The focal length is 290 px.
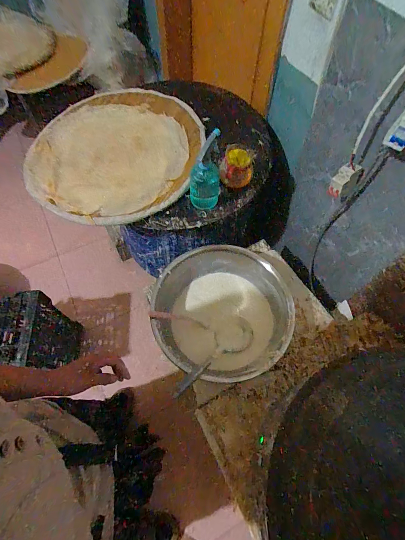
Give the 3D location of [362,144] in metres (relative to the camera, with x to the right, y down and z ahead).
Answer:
(0.385, -0.302, 0.700)

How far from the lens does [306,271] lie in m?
1.151

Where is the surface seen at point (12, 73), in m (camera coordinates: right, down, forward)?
(-0.905, -0.938, 1.390)

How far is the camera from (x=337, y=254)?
3.324ft

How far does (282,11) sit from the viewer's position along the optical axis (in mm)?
749

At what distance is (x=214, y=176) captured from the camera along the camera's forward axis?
780 mm

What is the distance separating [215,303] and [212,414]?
0.319 metres

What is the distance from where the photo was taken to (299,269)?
45.70 inches

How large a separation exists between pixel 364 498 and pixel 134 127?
3.775ft

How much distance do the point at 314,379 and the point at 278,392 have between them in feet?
0.360

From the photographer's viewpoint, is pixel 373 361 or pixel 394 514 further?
pixel 373 361

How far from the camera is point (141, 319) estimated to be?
1.507 m

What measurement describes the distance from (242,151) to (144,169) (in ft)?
0.982

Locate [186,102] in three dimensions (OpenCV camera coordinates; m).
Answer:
(-0.055, -0.586, 1.022)

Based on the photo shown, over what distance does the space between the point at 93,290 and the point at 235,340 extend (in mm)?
967

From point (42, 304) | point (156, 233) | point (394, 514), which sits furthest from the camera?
point (42, 304)

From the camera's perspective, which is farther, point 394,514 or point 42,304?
point 42,304

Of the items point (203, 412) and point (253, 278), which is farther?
point (253, 278)

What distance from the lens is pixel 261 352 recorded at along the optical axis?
2.716 ft

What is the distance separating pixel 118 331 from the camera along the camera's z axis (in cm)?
147.7

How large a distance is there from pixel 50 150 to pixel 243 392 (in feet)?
3.016

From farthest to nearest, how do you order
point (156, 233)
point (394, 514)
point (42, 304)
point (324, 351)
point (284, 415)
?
1. point (42, 304)
2. point (156, 233)
3. point (324, 351)
4. point (284, 415)
5. point (394, 514)

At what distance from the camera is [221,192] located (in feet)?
2.837
